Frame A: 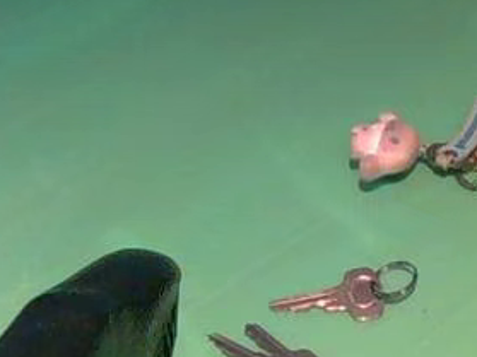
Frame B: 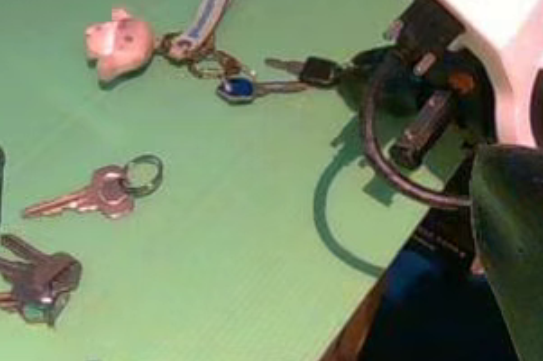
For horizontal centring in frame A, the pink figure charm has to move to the left.
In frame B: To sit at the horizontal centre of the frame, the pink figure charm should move right.
